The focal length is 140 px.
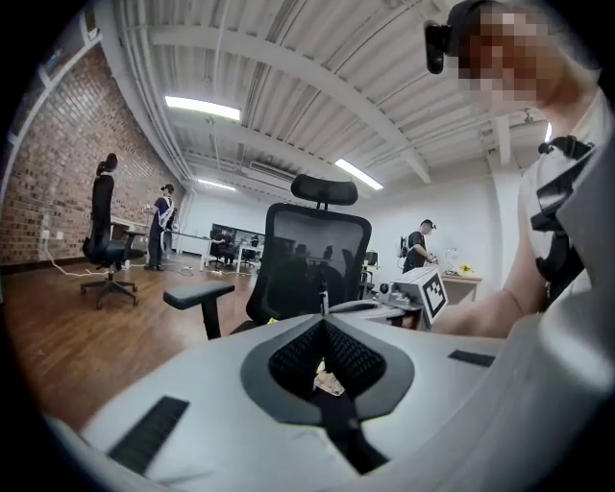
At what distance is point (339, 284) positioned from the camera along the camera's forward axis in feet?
2.005

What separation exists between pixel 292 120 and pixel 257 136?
75.6 cm

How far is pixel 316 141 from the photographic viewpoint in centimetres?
247.6

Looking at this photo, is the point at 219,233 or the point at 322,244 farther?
the point at 219,233

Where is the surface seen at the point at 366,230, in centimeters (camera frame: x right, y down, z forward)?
(23.8, -5.3, 68.2)

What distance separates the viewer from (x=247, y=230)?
164.56 inches

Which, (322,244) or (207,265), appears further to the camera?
(207,265)

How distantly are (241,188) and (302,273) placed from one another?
4535 mm

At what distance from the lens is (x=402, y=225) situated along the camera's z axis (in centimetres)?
299.5

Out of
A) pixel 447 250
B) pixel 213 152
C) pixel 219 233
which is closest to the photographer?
pixel 447 250

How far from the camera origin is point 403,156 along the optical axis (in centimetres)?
204.5

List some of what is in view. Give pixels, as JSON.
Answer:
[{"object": "pale wrapper", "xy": [328, 383]}]

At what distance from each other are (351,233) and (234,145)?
137.86 inches

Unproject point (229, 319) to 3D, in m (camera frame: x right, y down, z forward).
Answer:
(-0.837, 0.748, 1.156)

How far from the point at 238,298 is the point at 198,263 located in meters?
2.291

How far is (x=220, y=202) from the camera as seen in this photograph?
3808mm

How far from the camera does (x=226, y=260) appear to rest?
3.674 metres

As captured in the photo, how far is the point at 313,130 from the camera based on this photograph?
218.7cm
